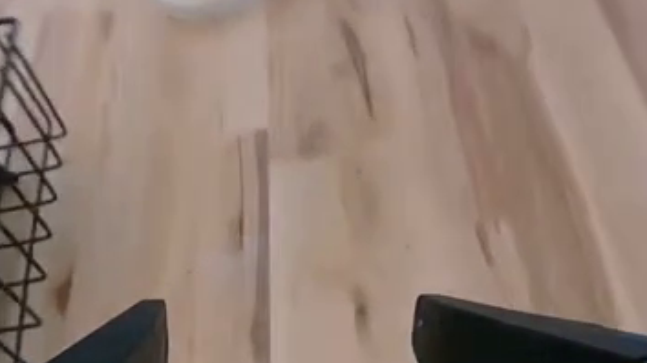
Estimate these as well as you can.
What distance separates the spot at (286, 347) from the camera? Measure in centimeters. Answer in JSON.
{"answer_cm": 31.6}
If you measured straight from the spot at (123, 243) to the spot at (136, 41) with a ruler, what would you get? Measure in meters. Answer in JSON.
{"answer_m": 0.205}
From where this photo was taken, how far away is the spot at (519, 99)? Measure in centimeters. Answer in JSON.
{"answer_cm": 39.0}
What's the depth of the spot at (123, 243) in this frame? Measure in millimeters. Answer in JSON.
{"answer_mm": 375}
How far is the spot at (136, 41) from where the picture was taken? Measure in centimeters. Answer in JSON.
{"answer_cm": 49.9}
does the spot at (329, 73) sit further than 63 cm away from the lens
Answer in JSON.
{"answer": false}
